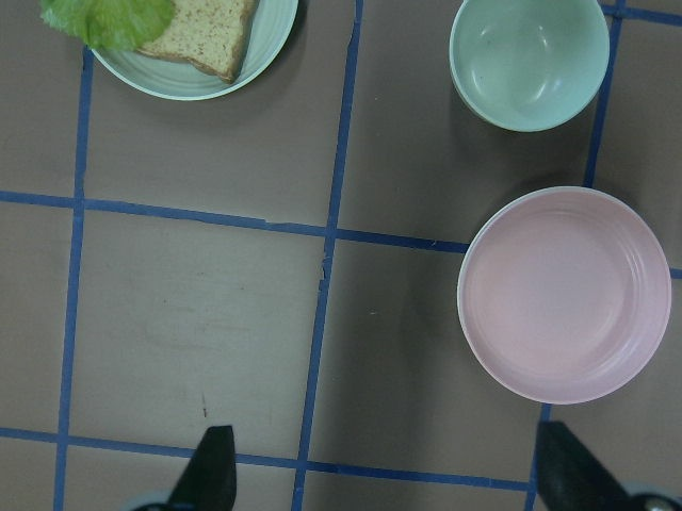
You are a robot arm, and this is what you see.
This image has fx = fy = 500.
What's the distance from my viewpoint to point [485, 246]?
Its depth is about 47.3 centimetres.
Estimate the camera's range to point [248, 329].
About 49.8 centimetres.
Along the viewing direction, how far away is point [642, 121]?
It's 47.3 centimetres away.
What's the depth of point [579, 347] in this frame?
The camera is 49.3 centimetres from point [579, 347].
